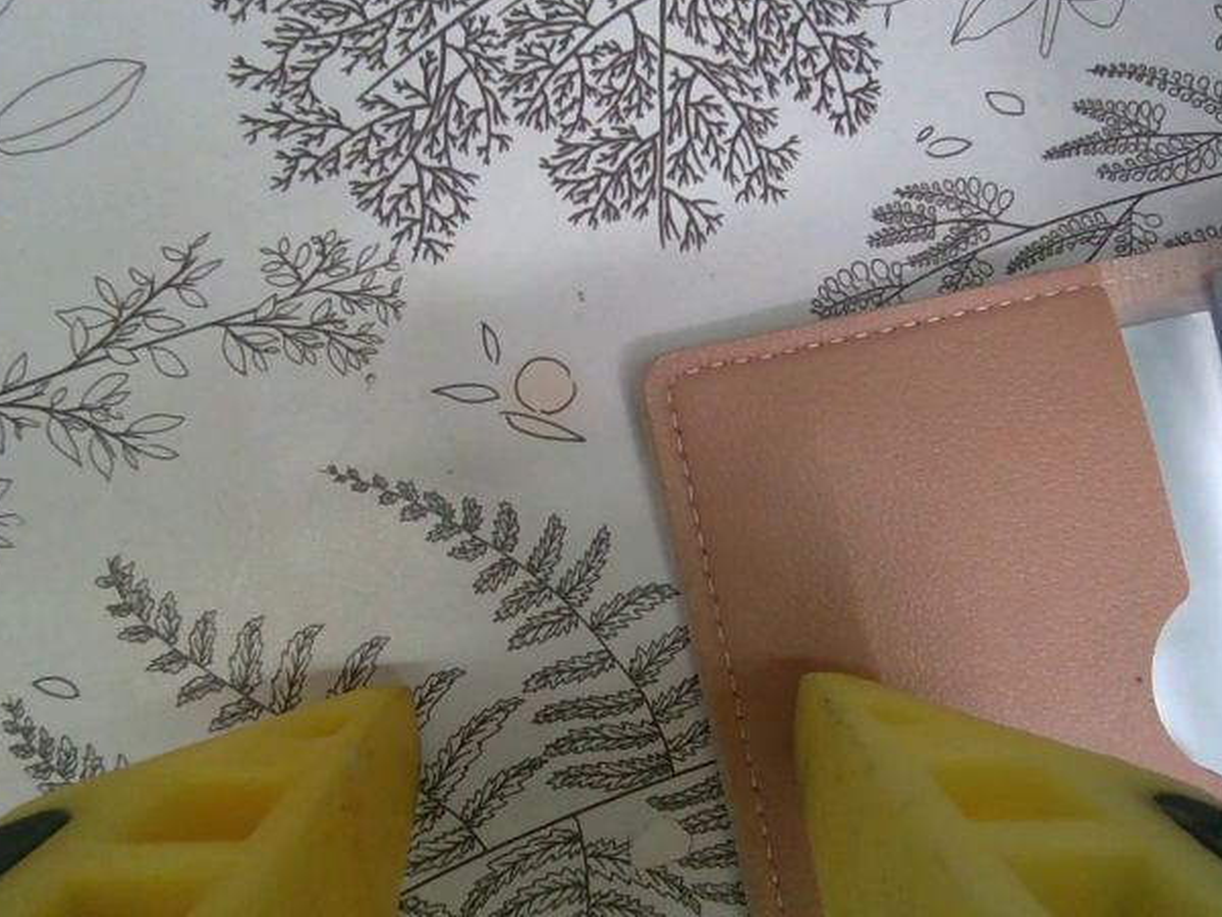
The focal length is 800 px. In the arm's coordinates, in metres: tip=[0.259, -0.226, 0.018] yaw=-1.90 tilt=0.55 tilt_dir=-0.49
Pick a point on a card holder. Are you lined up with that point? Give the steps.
Card holder: at (915, 494)
Spot straight below the gripper: (605, 711)
Offset right in the picture ≈ 0.038 m
Offset up in the picture ≈ 0.026 m
Picture right, in the arm's axes = (cos(yaw), sin(yaw)) = (cos(-1.90), sin(-1.90)) = (-0.323, -0.946)
Picture up, in the arm's axes = (-sin(yaw), cos(yaw)) = (0.946, -0.323)
Move = offset right · picture right + offset up · picture up = 0.038 · (-0.323, -0.946) + 0.026 · (0.946, -0.323) = (0.012, -0.044) m
Target = tip + move = (0.259, -0.226) + (0.012, -0.044) = (0.271, -0.270) m
Length of the move = √(0.012² + (-0.044)²) = 0.046 m
Lined up (within 0.02 m)? 0.046 ≥ 0.02, so no
